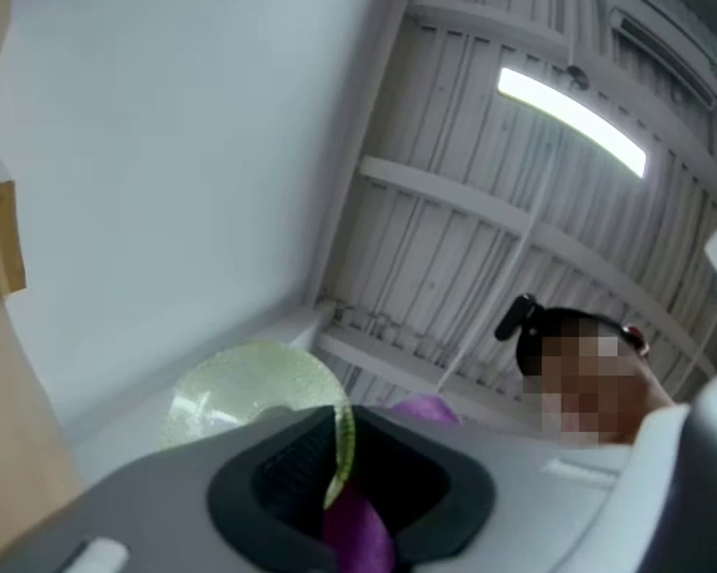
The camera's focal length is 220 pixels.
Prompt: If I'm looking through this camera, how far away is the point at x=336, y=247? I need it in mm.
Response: It's 1783mm away.

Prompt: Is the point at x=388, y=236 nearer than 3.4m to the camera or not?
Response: yes

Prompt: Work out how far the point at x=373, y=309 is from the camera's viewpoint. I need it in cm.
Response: It's about 208.8cm away.

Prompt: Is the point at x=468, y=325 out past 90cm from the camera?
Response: yes

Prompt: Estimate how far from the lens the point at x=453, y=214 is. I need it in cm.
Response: Depth: 169.7cm.

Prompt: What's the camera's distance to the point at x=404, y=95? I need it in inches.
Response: Close to 60.2in.

